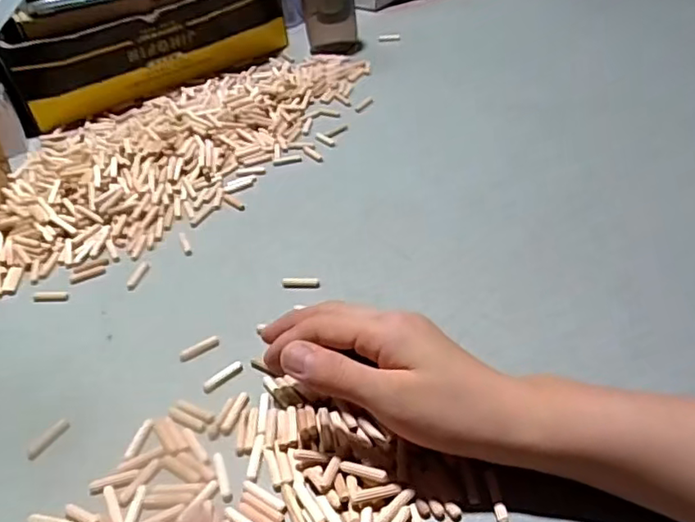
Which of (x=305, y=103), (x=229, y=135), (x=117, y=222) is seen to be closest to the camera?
(x=117, y=222)

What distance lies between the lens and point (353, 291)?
1.504 ft

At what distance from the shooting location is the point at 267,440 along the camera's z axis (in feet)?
1.19

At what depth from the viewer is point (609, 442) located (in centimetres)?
28.4

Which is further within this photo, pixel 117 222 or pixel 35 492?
pixel 117 222

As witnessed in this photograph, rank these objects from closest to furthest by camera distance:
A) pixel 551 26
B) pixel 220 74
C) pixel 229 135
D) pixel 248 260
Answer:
1. pixel 248 260
2. pixel 229 135
3. pixel 220 74
4. pixel 551 26

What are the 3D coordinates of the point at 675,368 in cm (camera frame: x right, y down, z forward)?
(21.1, 6.9, 37.9)

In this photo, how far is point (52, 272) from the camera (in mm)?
517

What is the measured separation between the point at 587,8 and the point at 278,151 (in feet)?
2.00

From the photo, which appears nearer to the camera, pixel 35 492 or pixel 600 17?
pixel 35 492

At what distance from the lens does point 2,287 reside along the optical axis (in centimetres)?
51.0

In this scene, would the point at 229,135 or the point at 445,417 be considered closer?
the point at 445,417

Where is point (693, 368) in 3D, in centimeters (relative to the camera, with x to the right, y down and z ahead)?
(22.0, 6.8, 37.4)

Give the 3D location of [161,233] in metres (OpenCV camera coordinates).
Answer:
(-0.171, -0.025, 0.542)

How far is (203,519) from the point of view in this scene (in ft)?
1.06

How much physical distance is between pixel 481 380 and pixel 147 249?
1.110 ft

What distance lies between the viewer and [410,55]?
0.81 meters

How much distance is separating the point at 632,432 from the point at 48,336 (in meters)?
0.41

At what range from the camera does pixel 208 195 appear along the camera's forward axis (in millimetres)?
581

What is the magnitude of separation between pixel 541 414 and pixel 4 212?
20.07 inches

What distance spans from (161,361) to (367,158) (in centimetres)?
29.4

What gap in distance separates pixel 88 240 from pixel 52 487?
0.24 metres

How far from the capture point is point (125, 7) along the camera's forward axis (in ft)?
2.29
